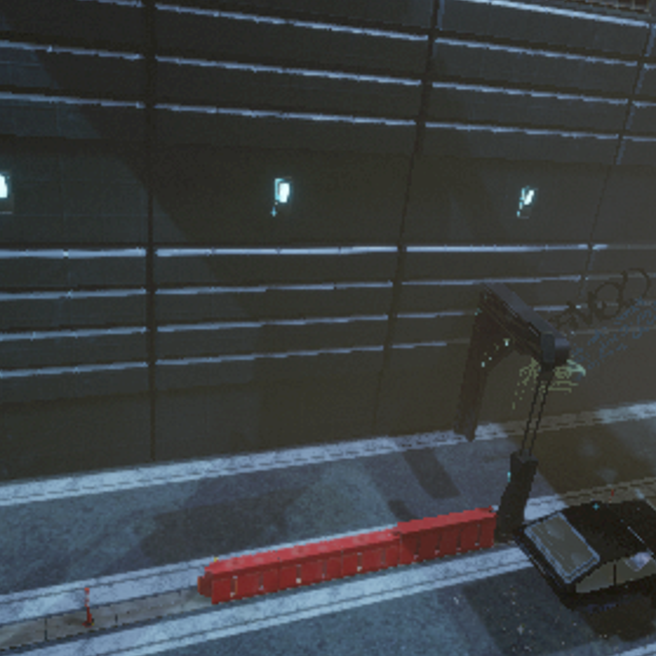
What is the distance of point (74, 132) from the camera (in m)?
15.7

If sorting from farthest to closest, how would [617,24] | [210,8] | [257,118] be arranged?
[617,24] > [257,118] > [210,8]

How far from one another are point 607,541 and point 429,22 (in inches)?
467

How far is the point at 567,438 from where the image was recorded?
22576 mm

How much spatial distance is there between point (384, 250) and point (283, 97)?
4.54 metres

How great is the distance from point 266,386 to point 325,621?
645 centimetres

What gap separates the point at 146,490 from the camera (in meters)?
19.2

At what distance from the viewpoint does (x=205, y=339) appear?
18656 mm

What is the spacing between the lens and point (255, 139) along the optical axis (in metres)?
16.7

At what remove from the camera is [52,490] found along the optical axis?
1899cm

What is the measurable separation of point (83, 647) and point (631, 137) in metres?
17.7

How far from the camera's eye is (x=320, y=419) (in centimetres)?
2109

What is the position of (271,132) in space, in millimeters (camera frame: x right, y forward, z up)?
(-1107, 16755, 4224)

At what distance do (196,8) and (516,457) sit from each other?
38.7 feet

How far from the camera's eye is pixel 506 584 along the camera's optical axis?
55.8 feet

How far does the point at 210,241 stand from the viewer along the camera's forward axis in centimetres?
1776

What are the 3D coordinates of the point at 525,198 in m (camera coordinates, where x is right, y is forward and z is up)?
(5.32, 19.50, 3.43)

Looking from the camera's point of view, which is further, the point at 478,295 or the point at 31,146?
the point at 478,295

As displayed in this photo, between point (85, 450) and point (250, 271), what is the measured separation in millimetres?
6049

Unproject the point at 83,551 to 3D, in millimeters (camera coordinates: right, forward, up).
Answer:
(-5187, 17262, -4894)

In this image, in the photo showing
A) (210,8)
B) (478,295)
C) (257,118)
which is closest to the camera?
(210,8)

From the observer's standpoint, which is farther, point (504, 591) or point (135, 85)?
point (504, 591)

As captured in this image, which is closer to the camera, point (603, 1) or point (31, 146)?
point (31, 146)
